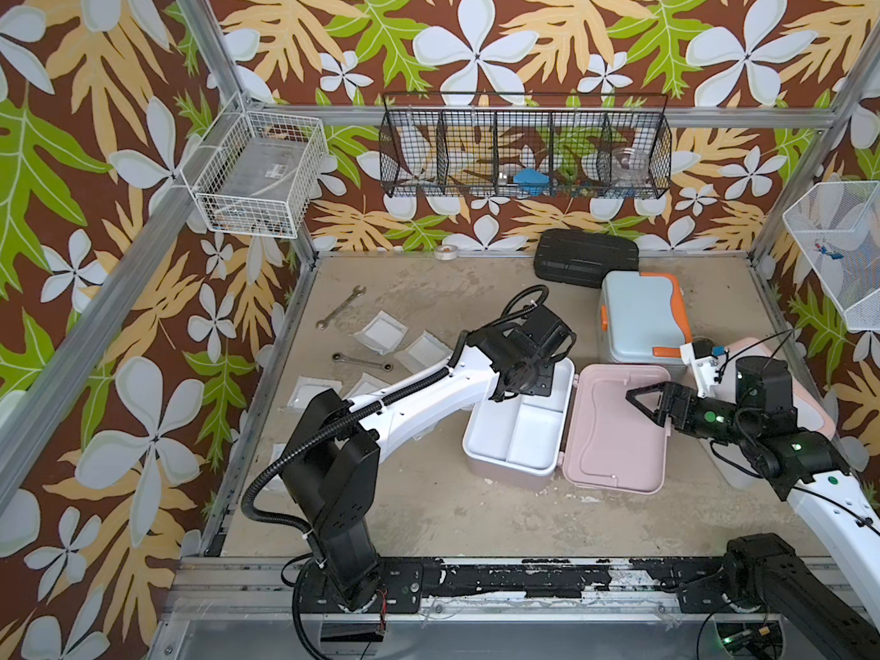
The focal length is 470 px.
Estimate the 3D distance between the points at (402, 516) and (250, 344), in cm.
49.8
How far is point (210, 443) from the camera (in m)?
0.871
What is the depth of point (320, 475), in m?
0.473
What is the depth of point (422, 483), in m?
0.874
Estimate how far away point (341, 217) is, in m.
1.183
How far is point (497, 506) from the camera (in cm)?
84.3
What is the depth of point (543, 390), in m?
0.764
